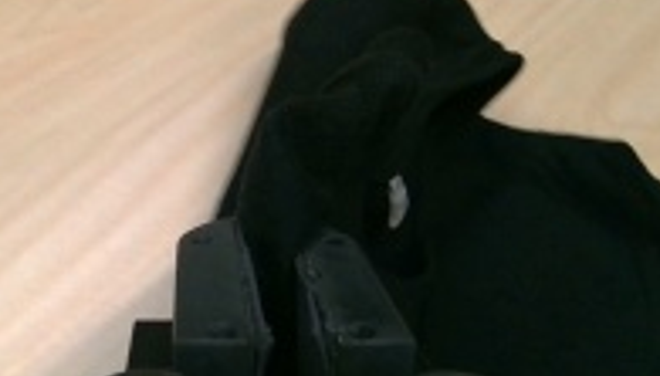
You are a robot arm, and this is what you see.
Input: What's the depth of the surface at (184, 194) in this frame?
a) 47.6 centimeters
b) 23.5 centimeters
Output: b
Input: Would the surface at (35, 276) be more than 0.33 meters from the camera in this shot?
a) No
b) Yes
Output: a
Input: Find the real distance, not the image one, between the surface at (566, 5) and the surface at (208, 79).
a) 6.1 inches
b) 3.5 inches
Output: a
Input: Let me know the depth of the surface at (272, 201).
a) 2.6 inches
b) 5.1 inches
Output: b
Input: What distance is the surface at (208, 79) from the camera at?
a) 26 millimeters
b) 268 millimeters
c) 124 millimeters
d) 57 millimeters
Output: b
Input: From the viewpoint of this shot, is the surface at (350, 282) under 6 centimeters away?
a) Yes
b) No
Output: b
